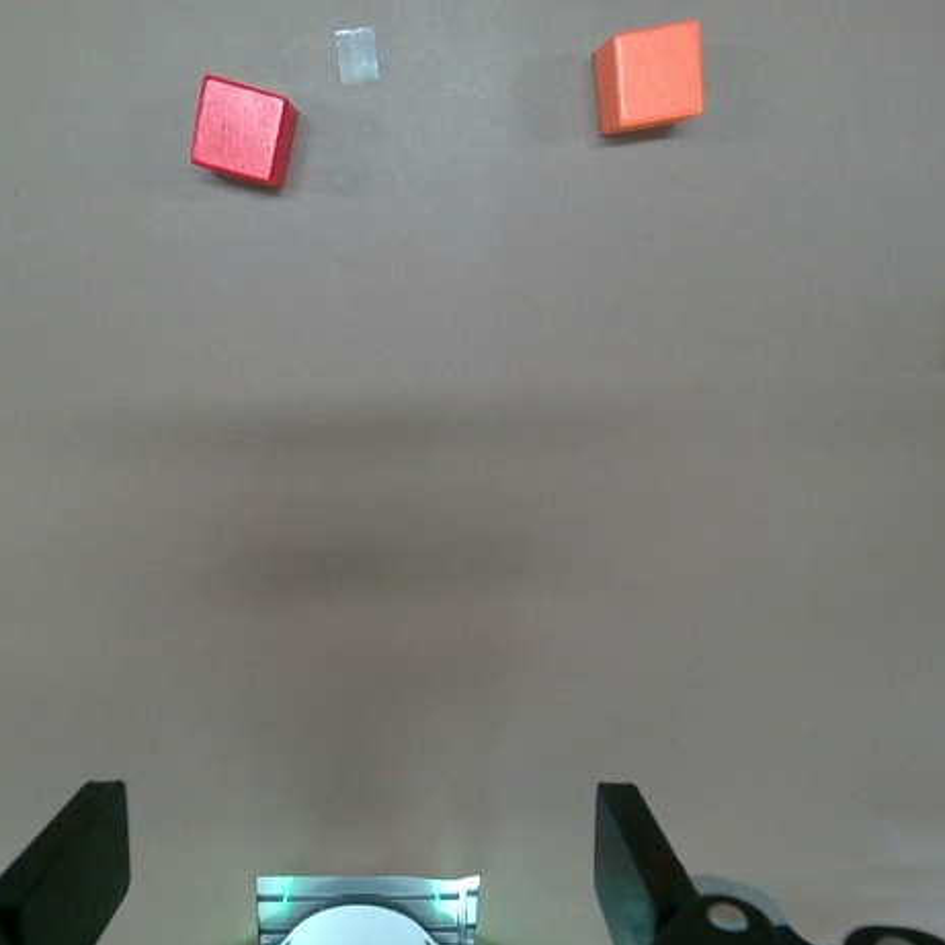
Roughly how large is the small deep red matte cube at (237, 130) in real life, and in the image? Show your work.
Actual size ≈ 5.6 cm
Edge pixels: (195, 120), (291, 144)
Size in pixels = √((291 - 195)² + (144 - 120)²) = 99 px
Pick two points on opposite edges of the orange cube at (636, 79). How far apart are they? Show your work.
Actual size ≈ 6.1 cm
Edge pixels: (597, 87), (702, 68)
Size in pixels = √((702 - 597)² + (87 - 68)²) = 107 px
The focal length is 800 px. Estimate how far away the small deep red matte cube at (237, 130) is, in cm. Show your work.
Distance = focal length · actual size / size in pixels = 800 · 5.6 / 99 = 45.3 cm
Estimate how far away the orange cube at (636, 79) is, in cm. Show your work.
Distance = focal length · actual size / size in pixels = 800 · 6.1 / 107 = 45.6 cm
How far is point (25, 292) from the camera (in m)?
0.53
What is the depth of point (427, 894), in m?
0.70
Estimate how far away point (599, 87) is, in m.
0.49
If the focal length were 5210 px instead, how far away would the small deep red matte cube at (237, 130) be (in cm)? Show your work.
Distance = focal length · actual size / size in pixels = 5210 · 5.6 / 99 = 294.7 cm
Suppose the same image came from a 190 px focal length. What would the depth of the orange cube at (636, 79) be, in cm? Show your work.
Distance = focal length · actual size / size in pixels = 190 · 6.1 / 107 = 10.8 cm
